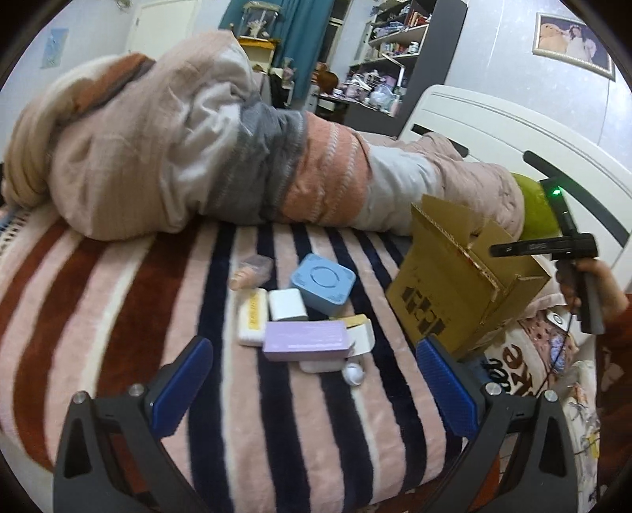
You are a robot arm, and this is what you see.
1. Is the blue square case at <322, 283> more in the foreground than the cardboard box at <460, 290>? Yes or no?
no
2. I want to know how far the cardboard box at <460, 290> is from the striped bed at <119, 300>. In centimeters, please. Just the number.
41.4
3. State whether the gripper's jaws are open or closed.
The gripper is open, with its two jaws spread wide apart.
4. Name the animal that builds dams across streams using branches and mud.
The beaver
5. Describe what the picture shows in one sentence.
A gripper with blue pads faces a striped bed holding a cluster of small boxes and other items, an open cardboard box and a heap of bedding.
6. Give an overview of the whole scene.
This is a bedroom, seen from above a bed with a striped cover and a white headboard. Small packages and an open cardboard box lie in front of a bulky roll of bedding, and a hand on the right holds a black device with a green light. Behind the bed are a cluttered shelf, a teal curtain and a framed picture on the wall.
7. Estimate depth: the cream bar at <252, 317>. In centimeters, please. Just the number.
27.6
